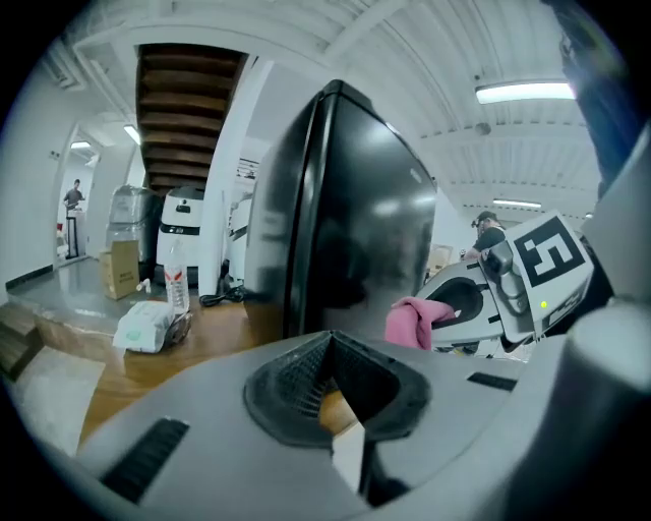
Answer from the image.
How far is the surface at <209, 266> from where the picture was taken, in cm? That's 98.2 centimetres.
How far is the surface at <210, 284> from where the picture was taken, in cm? That's 99.9 centimetres.
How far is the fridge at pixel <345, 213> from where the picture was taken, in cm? That's 19.5 centimetres.
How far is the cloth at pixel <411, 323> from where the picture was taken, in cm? That's 12.4 centimetres.
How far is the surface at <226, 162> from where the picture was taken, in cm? That's 91.1 centimetres.
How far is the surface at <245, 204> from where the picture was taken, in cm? That's 133.4 centimetres.
